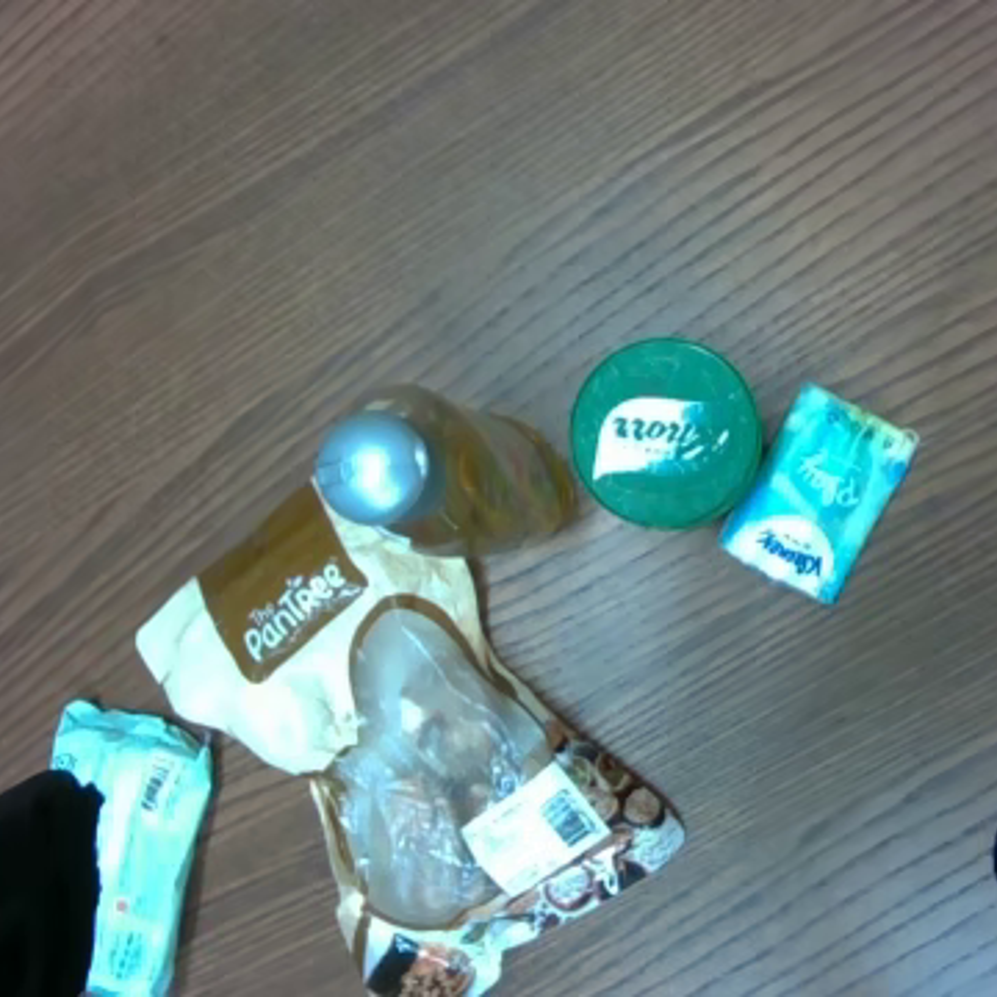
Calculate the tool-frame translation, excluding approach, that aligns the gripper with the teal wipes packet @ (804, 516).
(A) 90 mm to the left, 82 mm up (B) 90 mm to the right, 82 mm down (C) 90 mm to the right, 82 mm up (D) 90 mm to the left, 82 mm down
B
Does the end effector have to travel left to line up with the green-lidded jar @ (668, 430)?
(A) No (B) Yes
A
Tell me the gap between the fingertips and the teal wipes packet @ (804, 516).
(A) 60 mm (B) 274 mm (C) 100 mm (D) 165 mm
B
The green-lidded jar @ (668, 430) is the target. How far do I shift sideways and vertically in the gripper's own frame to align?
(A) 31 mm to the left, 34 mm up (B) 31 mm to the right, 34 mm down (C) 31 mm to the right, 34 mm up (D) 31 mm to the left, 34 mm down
B
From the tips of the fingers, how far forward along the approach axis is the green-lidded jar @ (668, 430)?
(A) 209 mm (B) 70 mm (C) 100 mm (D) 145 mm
A
